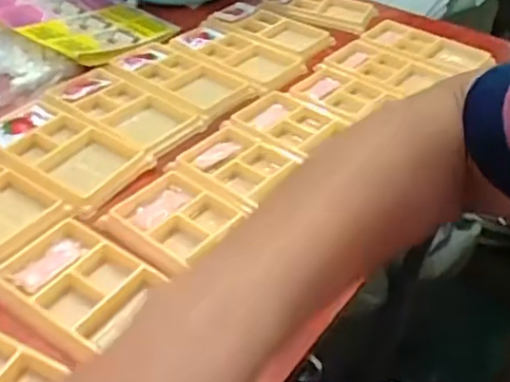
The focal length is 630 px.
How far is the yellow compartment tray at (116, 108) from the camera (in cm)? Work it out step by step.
Opposite edges: (47, 94), (205, 127)
Actual size ≈ 14.4 cm
Apparent size = sqrt((205 - 47)^2 + (127 - 94)^2) = 161 px
Depth = focal length * actual size / apparent size = 630 * 14.4 / 161 = 56.3 cm
